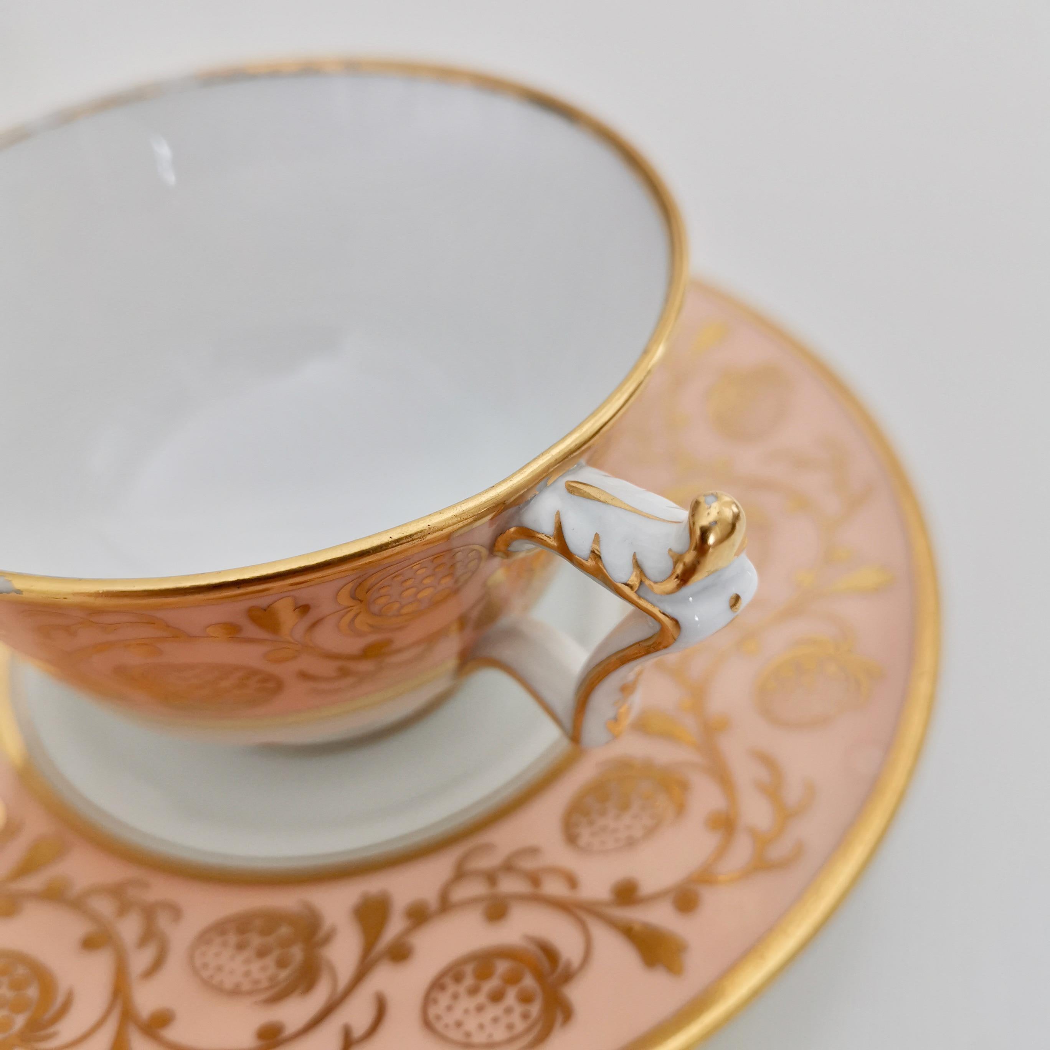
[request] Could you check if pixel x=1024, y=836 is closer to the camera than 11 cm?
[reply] No.
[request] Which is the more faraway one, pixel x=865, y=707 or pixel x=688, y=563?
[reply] Pixel x=865, y=707.
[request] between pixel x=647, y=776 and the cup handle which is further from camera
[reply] Pixel x=647, y=776.
